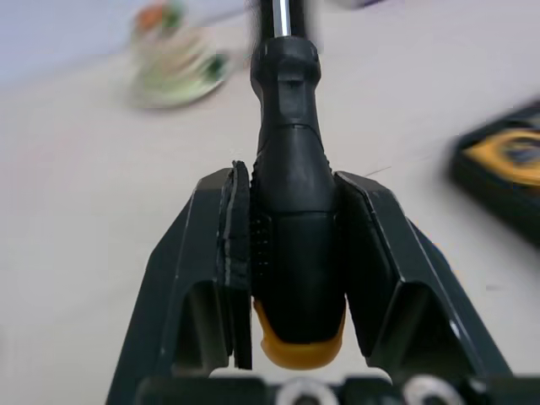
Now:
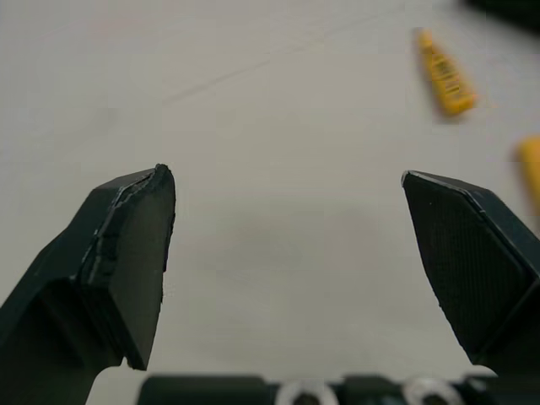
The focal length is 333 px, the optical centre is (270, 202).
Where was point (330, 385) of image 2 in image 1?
on the gripper
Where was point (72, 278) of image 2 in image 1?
on the gripper
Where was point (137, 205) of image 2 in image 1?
on the gripper
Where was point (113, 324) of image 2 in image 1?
on the gripper
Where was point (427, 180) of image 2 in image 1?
on the gripper
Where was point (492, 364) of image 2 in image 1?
on the gripper
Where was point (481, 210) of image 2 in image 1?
on the gripper
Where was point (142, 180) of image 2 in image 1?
on the gripper
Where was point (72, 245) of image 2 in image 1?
on the gripper
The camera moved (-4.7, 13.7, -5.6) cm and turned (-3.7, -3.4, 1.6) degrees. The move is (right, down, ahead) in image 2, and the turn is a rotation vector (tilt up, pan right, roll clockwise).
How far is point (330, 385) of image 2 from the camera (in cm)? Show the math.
Same point in image 1: it moves with the camera, so can't triangulate
Depth: about 5.2 cm
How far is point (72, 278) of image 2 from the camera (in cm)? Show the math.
Same point in image 1: it moves with the camera, so can't triangulate
Depth: about 5.4 cm
